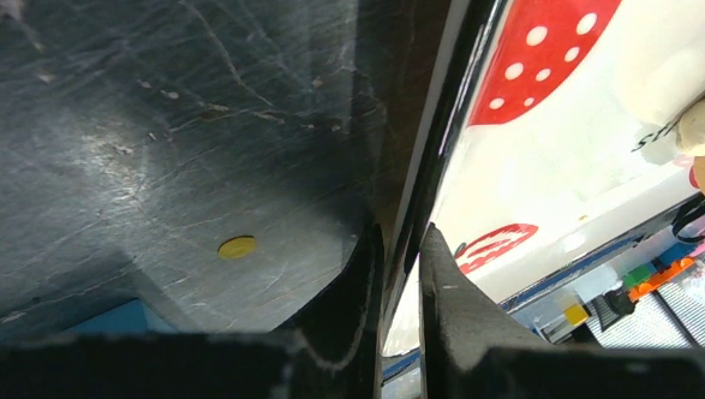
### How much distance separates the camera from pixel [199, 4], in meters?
0.063 m

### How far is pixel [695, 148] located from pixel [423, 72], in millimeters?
156 mm

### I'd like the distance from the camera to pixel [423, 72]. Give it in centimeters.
9.5 cm

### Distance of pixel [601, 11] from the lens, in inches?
3.9 in

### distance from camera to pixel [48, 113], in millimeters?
68 mm

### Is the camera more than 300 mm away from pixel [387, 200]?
No

